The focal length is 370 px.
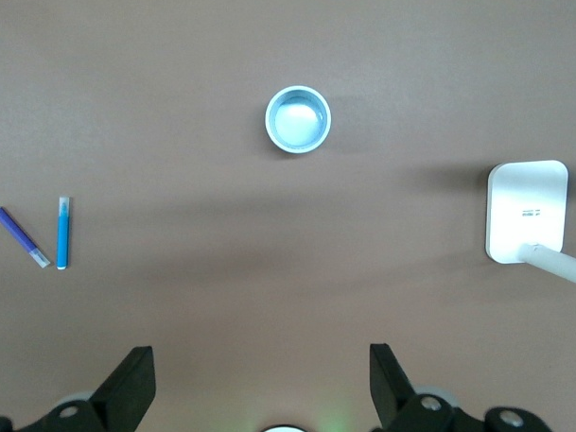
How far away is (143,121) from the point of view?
60.4cm

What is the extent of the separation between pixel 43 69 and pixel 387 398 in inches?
27.75

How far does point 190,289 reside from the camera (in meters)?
0.661

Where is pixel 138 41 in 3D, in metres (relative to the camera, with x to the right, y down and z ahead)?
(-0.238, -0.279, 0.579)

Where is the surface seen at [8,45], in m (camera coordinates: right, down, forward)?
(-0.451, -0.274, 0.586)

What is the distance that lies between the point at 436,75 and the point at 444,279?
34.3 cm

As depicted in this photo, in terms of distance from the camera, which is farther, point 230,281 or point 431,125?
point 230,281

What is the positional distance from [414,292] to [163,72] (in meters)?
0.566

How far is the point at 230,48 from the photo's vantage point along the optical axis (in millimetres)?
577

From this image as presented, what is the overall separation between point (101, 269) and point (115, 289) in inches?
1.74

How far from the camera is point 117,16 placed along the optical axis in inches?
22.55

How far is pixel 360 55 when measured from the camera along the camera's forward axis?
573 mm

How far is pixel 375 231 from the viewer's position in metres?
0.628

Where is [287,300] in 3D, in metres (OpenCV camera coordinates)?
(-0.002, 0.152, 0.659)

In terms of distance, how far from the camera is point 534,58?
22.24 inches

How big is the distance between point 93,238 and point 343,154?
18.23 inches

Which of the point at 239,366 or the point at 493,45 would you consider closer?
the point at 493,45

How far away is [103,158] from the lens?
0.618 metres

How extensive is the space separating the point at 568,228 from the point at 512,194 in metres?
0.128

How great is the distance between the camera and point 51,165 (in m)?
0.623

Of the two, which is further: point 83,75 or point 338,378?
point 338,378
